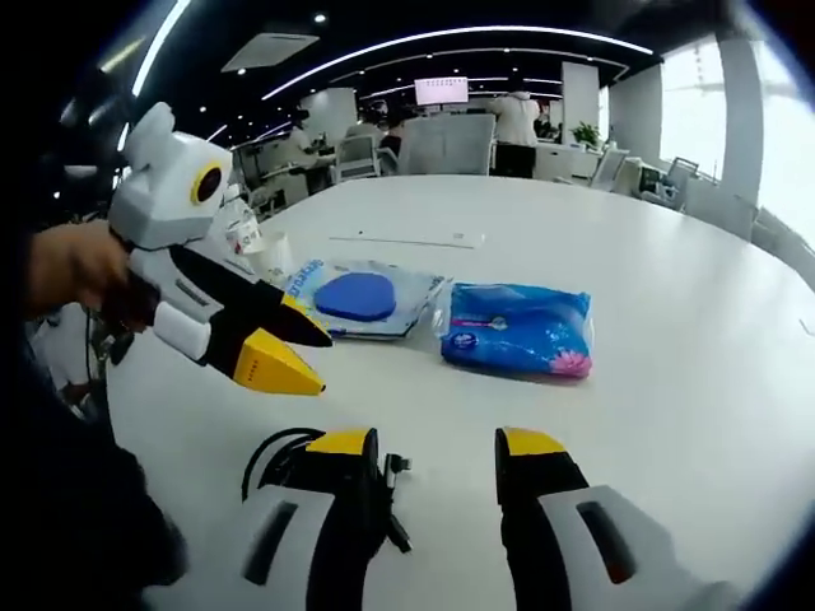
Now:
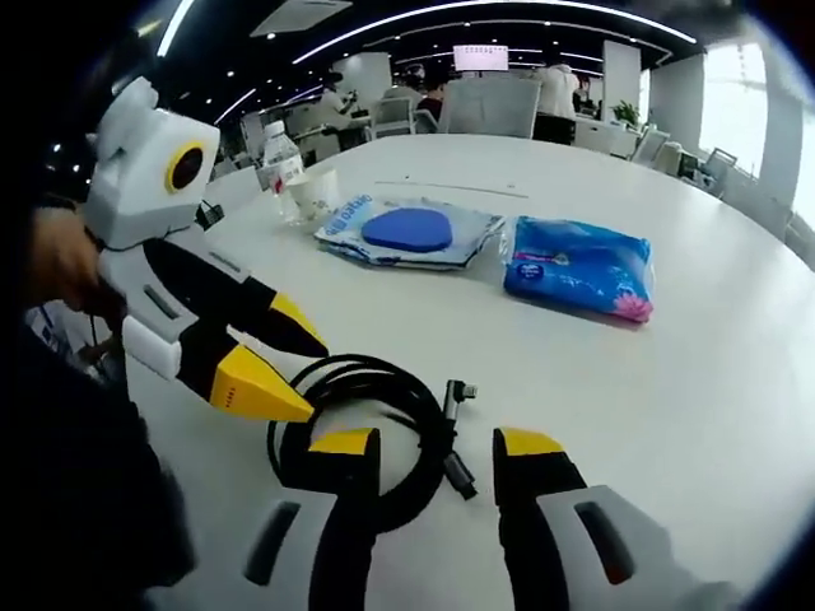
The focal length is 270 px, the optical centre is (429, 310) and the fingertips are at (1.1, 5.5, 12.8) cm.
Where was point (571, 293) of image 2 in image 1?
[505, 359]
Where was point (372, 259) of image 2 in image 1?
[322, 330]
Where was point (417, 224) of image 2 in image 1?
[363, 291]
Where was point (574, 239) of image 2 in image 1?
[510, 303]
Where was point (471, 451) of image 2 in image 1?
[406, 513]
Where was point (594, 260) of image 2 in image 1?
[531, 321]
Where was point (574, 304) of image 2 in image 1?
[511, 369]
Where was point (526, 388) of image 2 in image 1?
[460, 456]
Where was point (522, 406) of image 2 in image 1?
[458, 472]
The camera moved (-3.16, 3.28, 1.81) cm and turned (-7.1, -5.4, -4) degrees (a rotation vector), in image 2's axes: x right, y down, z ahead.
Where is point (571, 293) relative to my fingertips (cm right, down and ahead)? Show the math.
In image 1: (505, 359)
Lens distortion: too large to triangulate
Estimated depth ≈ 19.7 cm
Right of the camera ≈ 11.4 cm
Down from the camera ≈ -1.4 cm
Offset = (right, down, depth) − fingertips = (11.4, -1.4, 19.7) − (1.1, 5.5, 12.8) = (10.3, -6.9, 6.9) cm
Between the fingers? no
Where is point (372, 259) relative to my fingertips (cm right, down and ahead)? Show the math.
In image 1: (322, 330)
Lens distortion: too large to triangulate
Estimated depth ≈ 27.0 cm
Right of the camera ≈ -5.9 cm
Down from the camera ≈ -5.3 cm
Offset = (right, down, depth) − fingertips = (-5.9, -5.3, 27.0) − (1.1, 5.5, 12.8) = (-7.0, -10.8, 14.2) cm
Between the fingers? no
